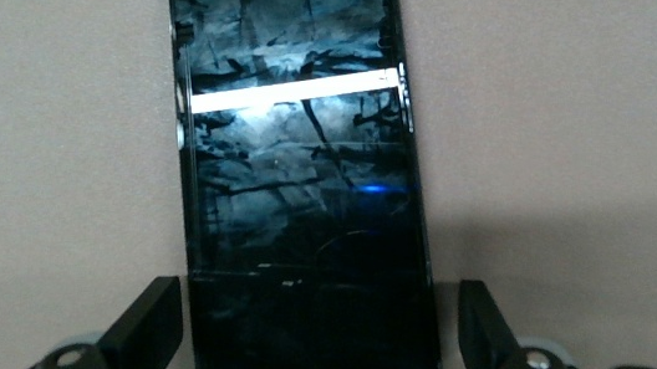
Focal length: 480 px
- How far are you from the phone near (298, 154)? Measure from the fingertips.
A: 10 cm
B: 5 cm
C: 3 cm
D: 21 cm
- B
